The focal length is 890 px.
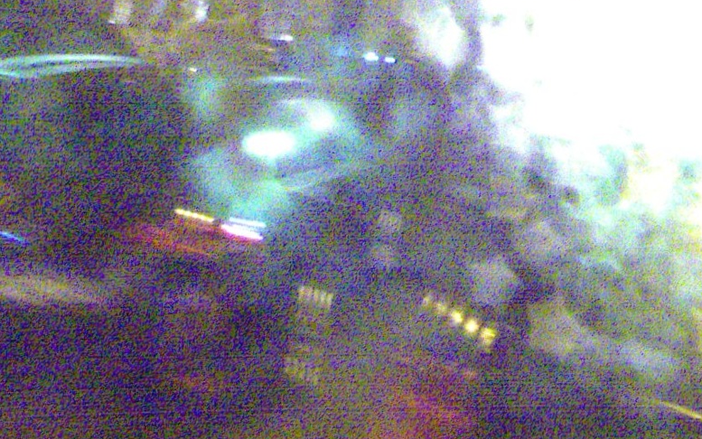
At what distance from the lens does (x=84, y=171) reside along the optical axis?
3.58 meters

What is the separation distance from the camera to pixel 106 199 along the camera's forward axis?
3.51m

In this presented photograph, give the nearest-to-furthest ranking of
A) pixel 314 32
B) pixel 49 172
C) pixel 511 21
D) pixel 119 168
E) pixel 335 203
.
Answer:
pixel 119 168 → pixel 49 172 → pixel 335 203 → pixel 511 21 → pixel 314 32

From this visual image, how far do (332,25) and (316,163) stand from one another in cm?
1180

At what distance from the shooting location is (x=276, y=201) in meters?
4.02

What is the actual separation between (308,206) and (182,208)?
877 millimetres

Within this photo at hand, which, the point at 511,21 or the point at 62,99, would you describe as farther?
the point at 511,21

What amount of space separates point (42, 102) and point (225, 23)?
14386mm

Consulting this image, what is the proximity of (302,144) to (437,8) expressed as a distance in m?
10.3

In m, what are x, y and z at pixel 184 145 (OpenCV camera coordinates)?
(-0.60, -0.27, 3.54)

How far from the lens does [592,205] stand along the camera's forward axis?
6.07ft

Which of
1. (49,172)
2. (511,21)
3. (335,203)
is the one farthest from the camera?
(511,21)

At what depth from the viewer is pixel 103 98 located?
3.80 meters

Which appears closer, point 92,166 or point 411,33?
point 92,166

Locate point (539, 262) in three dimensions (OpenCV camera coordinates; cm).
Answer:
(92, 21, 434)

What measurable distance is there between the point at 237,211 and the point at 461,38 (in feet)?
37.3

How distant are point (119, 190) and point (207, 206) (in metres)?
0.30

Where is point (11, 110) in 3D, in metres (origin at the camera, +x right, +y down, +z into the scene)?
(-1.25, -0.41, 3.74)

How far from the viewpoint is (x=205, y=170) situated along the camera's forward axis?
136 inches

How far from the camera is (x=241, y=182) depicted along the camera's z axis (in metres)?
3.59

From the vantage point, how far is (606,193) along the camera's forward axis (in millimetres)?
1888

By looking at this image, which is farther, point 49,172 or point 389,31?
point 389,31

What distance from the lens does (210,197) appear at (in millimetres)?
3336
